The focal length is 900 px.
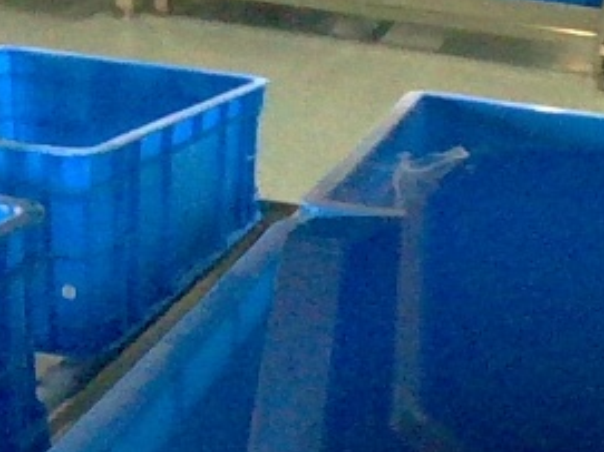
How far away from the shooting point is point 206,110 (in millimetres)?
855

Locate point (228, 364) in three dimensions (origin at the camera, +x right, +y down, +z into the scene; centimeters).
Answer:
(-3.2, 6.3, 41.6)

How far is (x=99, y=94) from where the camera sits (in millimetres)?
1069

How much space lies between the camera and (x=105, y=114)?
1.072 metres

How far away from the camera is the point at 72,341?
697 millimetres

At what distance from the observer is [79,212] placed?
667mm

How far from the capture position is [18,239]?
1.692 feet

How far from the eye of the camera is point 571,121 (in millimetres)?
923

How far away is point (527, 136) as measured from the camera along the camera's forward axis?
934 mm

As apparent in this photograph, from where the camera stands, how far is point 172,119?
78.7 cm
